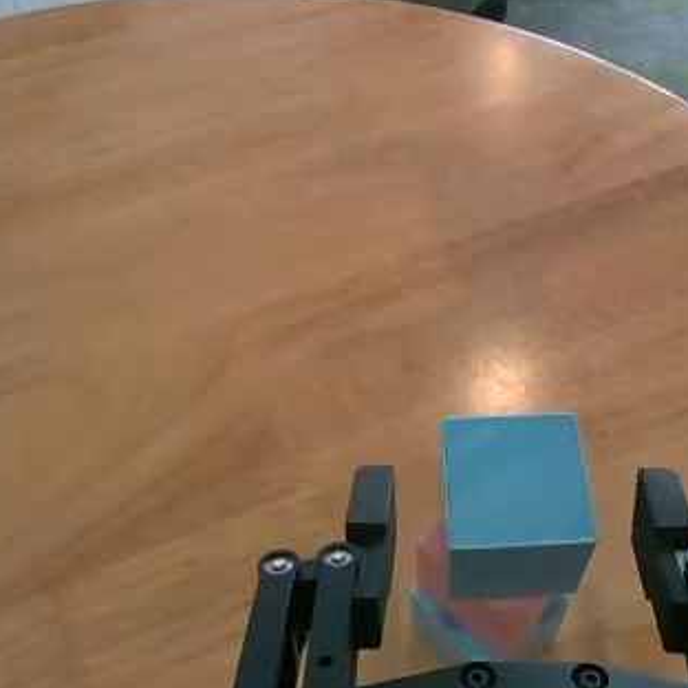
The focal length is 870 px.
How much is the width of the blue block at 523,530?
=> 29 millimetres
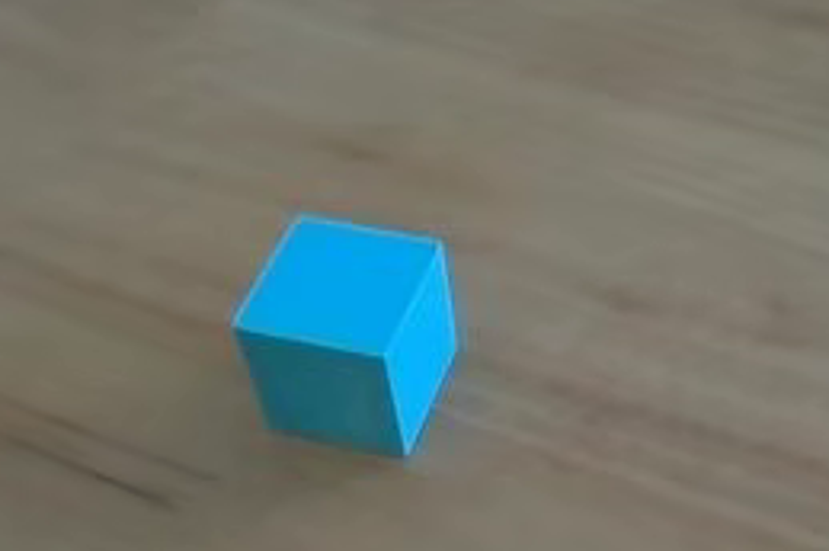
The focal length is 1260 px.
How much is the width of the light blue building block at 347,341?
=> 43 millimetres
